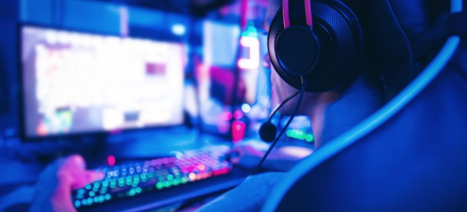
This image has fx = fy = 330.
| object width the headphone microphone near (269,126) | 2.5 centimeters. |
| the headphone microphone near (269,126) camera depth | 68.2 centimeters. |
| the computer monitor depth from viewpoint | 100.3 centimeters. |
